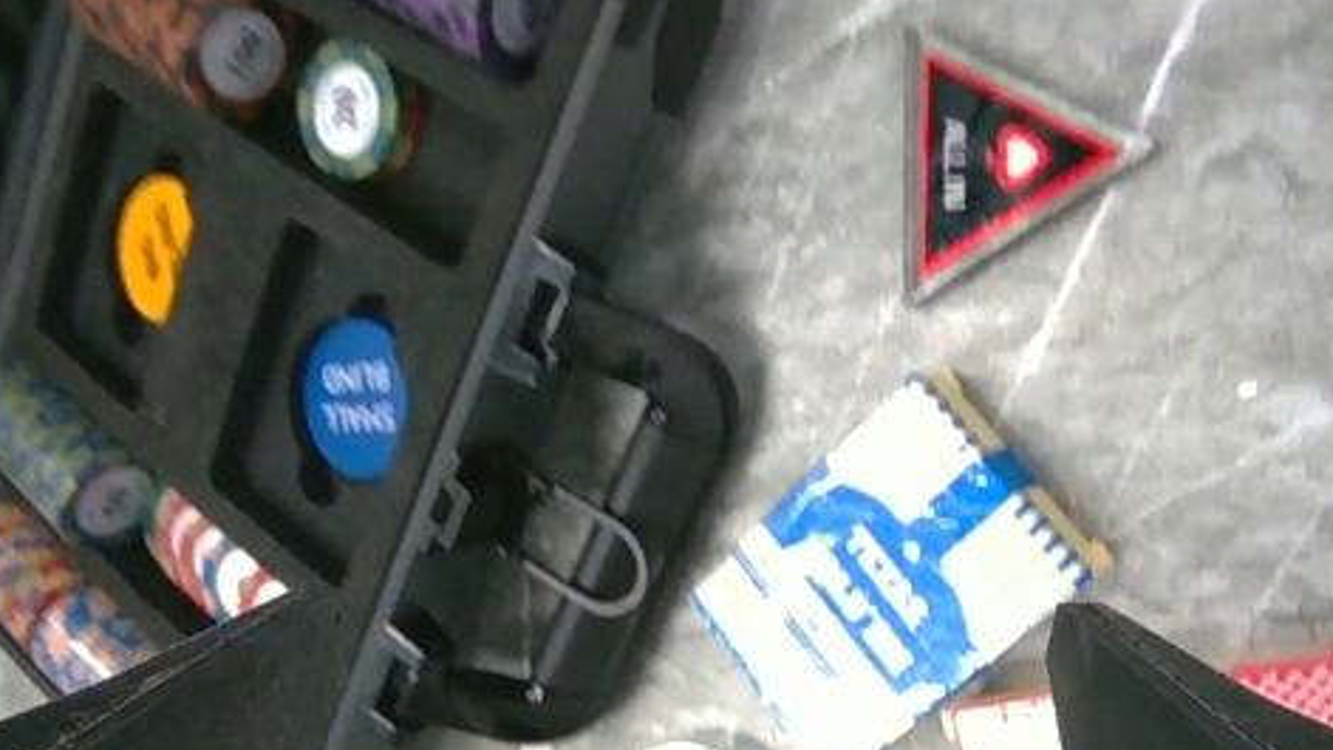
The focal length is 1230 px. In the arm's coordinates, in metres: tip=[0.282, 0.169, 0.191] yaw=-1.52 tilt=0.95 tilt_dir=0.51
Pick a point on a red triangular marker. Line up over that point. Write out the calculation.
Red triangular marker: pixel (1017, 151)
Where the gripper would land: (1097, 505)
Gap right in the picture: about -0.018 m
Gap up in the picture: about 0.085 m
Picture right, in the arm's axes = (cos(yaw), sin(yaw)) = (cos(-1.52), sin(-1.52)) = (0.051, -0.999)
Picture up, in the arm's axes = (-sin(yaw), cos(yaw)) = (0.999, 0.051)
Move = gap right * picture right + gap up * picture up = -0.018 * (0.051, -0.999) + 0.085 * (0.999, 0.051) = (0.084, 0.022) m
Goal = tip + move = (0.282, 0.169) + (0.084, 0.022) = (0.366, 0.191) m
Distance to move = sqrt(0.084^2 + 0.022^2) = 0.087 m
Already lined up (within 0.02 m)? 0.087 >= 0.02, so no
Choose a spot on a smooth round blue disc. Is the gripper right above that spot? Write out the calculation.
Smooth round blue disc: pixel (349, 386)
Where the gripper would land: (1097, 505)
Gap right in the picture: about -0.217 m
Gap up in the picture: about 0.029 m
Picture right, in the arm's axes = (cos(yaw), sin(yaw)) = (cos(-1.52), sin(-1.52)) = (0.051, -0.999)
Picture up, in the arm's axes = (-sin(yaw), cos(yaw)) = (0.999, 0.051)
Move = gap right * picture right + gap up * picture up = -0.217 * (0.051, -0.999) + 0.029 * (0.999, 0.051) = (0.018, 0.218) m
Goal = tip + move = (0.282, 0.169) + (0.018, 0.218) = (0.300, 0.387) m
Distance to move = sqrt(0.018^2 + 0.218^2) = 0.219 m
Lined up (within 0.02 m)? 0.219 >= 0.02, so no
